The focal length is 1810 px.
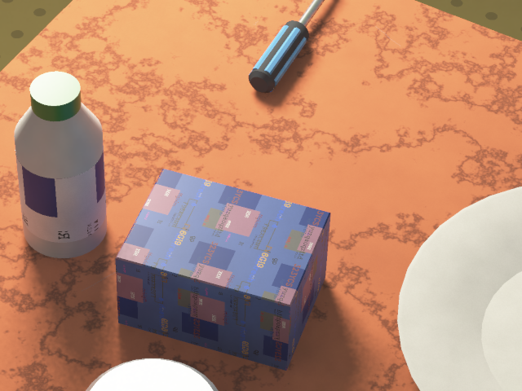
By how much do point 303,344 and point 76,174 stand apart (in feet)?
0.57

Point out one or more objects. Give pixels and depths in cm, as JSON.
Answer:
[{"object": "box", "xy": [223, 268], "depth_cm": 106.6}]

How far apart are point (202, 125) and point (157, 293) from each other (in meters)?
0.19

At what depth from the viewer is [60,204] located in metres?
1.11

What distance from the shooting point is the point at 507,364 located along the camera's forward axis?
1.10m

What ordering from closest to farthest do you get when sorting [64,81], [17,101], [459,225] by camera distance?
[64,81] → [459,225] → [17,101]

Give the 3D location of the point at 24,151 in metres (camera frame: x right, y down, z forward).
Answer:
(-0.143, -0.026, 1.093)

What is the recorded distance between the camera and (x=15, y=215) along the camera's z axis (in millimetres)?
1174

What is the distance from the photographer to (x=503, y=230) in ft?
3.81

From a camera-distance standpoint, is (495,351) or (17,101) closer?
(495,351)

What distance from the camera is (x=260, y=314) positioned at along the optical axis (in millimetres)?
1062

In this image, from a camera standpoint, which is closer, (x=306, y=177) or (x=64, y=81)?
(x=64, y=81)

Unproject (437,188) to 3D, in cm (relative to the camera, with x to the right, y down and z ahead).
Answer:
(11.7, -0.5, 120.1)

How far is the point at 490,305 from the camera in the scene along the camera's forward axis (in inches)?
44.40

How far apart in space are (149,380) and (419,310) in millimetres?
178

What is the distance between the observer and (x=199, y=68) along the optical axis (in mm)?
1276

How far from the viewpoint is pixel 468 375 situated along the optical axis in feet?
3.55

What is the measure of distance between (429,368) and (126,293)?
0.19 m
